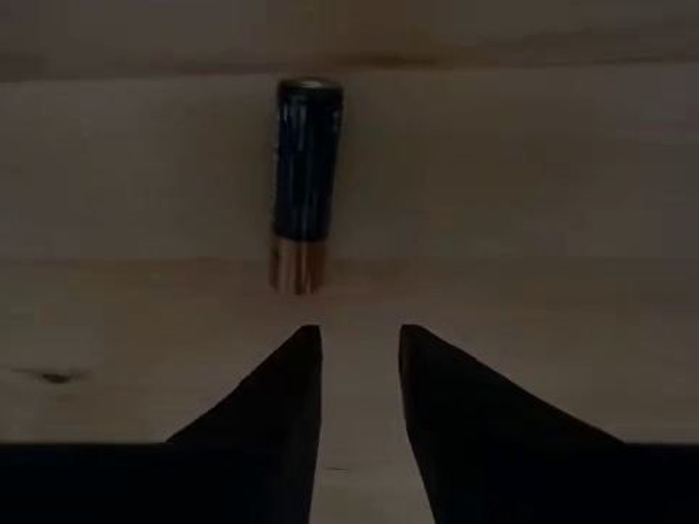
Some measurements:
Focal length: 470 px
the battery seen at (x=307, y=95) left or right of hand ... left
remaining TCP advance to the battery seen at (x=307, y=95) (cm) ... 0.7
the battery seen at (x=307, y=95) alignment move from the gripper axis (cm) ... left by 1.2 and up by 5.5
